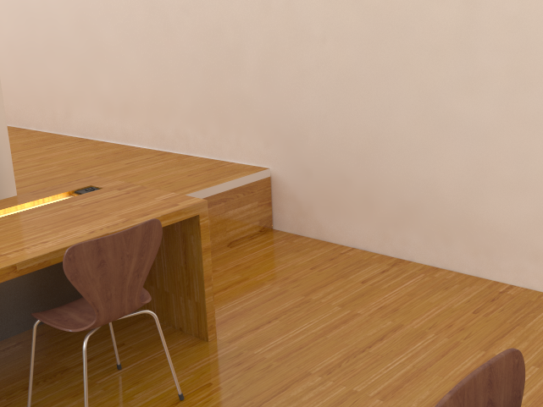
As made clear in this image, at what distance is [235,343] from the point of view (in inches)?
122

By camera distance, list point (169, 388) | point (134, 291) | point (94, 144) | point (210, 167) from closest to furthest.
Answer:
point (134, 291), point (169, 388), point (210, 167), point (94, 144)

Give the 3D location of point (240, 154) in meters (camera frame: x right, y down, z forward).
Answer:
(-0.19, -0.30, 4.56)

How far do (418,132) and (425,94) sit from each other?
190 millimetres

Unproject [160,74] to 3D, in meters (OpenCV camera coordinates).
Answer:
(-0.72, -0.84, 4.86)

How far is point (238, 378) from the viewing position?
2.81 meters

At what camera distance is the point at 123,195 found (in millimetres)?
3080

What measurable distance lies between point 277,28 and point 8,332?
7.02ft

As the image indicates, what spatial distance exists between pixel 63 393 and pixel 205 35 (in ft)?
8.19

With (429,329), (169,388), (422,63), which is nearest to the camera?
(169,388)

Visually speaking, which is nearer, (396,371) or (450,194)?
(396,371)

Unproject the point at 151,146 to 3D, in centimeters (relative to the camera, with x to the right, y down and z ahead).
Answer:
(-82, -39, 510)

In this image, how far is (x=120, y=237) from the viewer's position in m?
2.33

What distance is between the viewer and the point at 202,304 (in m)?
3.07

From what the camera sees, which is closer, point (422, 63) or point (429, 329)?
point (429, 329)

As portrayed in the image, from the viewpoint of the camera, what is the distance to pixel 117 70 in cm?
515

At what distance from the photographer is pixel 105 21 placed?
5106mm

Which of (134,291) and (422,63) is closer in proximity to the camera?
(134,291)

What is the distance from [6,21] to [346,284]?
12.7 ft

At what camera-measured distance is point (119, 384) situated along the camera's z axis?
2790mm

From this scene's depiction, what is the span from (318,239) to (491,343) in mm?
1445

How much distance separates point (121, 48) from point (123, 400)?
3.01 m

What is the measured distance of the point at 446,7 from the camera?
3465 mm
